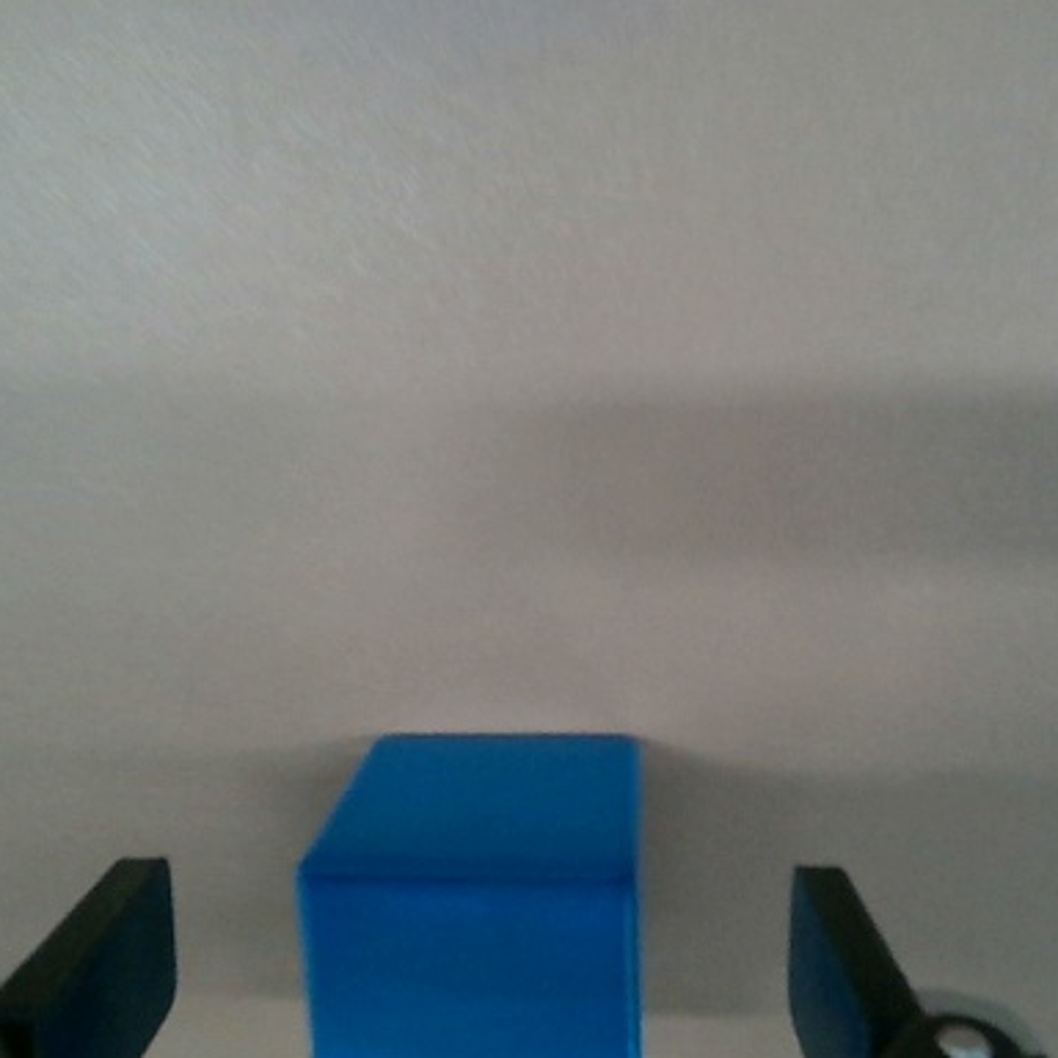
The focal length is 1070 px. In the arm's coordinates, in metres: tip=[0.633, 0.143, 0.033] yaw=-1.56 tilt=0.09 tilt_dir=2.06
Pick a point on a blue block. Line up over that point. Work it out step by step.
Blue block: at (478, 938)
Going straight down, the gripper lands at: (493, 893)
Offset right in the picture ≈ 0.001 m
Offset up in the picture ≈ 0.003 m
Picture right, in the arm's axes = (cos(yaw), sin(yaw)) = (cos(-1.56), sin(-1.56)) = (0.011, -1.000)
Picture up, in the arm's axes = (-sin(yaw), cos(yaw)) = (1.000, 0.011)
Move = offset right × picture right + offset up × picture up = 0.001 × (0.011, -1.000) + 0.003 × (1.000, 0.011) = (0.003, -0.001) m
New position = tip + move = (0.633, 0.143) + (0.003, -0.001) = (0.636, 0.142) m
Distance to move = √(0.003² + (-0.001)²) = 0.003 m
Lined up before moving (within 0.02 m)? 0.003 < 0.02, so yes
